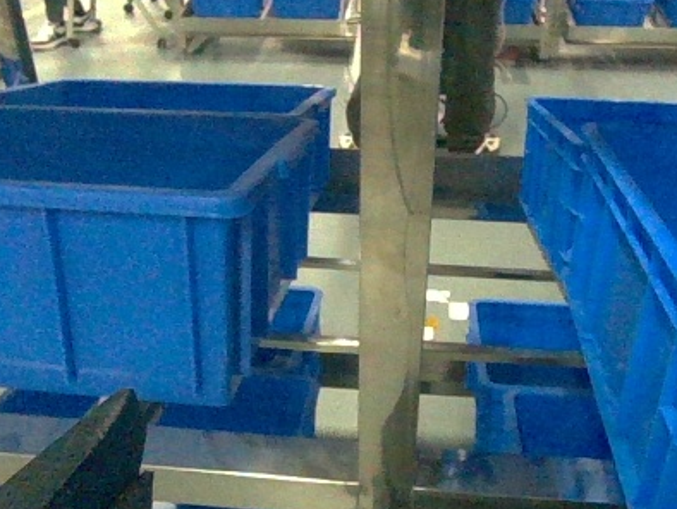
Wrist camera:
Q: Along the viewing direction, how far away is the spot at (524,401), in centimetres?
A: 93.2
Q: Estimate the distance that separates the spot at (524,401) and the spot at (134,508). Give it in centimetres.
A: 89.3
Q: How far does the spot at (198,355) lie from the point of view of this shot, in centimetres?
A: 52.5
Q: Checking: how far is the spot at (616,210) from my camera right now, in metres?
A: 0.517
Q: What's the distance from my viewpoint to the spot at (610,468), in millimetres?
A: 495
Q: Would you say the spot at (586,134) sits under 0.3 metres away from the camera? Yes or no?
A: no
